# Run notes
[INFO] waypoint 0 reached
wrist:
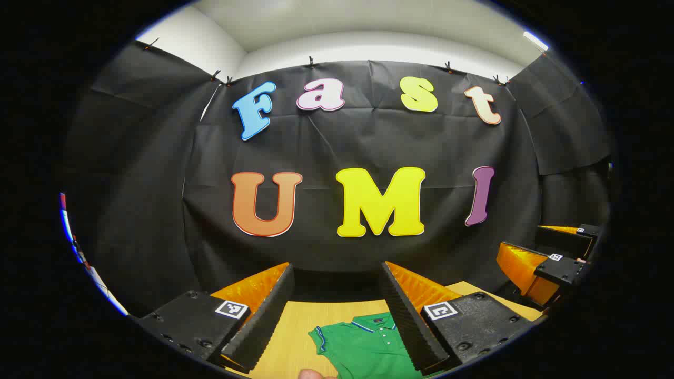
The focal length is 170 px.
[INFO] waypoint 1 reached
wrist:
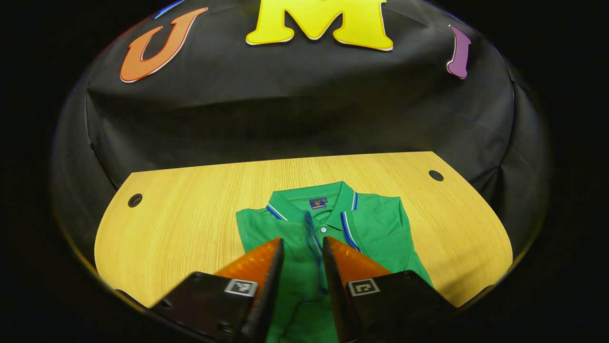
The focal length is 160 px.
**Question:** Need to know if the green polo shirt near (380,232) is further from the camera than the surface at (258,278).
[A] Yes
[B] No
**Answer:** [A]

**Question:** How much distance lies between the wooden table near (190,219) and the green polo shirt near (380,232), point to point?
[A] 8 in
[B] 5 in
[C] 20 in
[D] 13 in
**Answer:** [D]

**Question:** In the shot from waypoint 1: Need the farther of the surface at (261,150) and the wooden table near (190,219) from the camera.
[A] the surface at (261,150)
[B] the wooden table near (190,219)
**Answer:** [A]

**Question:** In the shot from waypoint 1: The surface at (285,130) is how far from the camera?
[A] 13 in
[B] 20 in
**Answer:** [A]

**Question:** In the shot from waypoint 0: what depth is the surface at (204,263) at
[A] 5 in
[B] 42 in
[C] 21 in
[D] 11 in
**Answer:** [C]

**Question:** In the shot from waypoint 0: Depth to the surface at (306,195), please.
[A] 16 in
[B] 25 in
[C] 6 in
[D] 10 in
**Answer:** [B]

